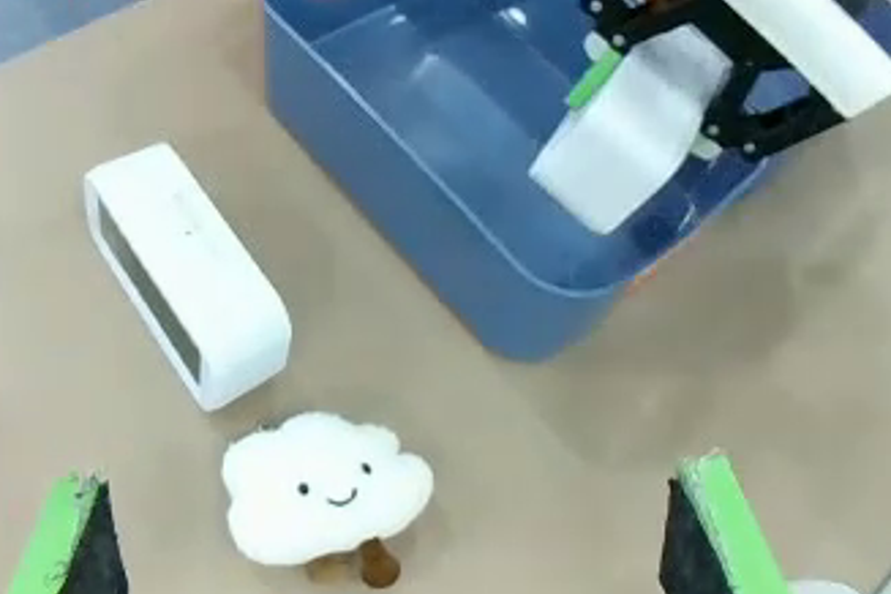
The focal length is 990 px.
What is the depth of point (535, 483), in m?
0.52
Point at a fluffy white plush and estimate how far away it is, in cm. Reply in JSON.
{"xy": [320, 486], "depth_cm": 45.0}
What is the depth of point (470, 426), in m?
0.53
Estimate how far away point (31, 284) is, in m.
0.53
